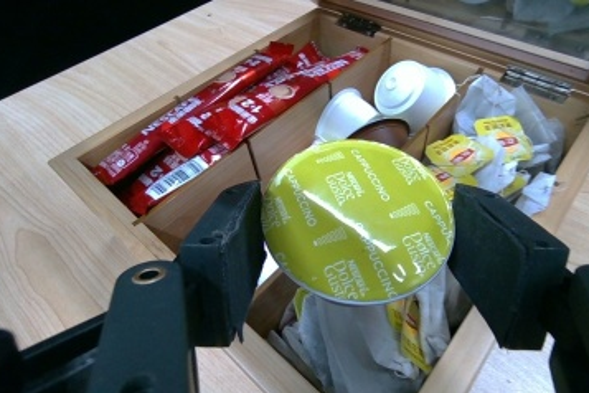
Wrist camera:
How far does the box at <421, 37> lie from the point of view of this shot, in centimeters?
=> 24 centimeters.
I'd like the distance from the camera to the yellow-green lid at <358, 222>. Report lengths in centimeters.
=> 8 centimeters.
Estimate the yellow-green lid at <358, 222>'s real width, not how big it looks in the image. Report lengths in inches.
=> 2 inches.
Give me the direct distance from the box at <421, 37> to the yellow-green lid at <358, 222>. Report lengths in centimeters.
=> 20 centimeters.
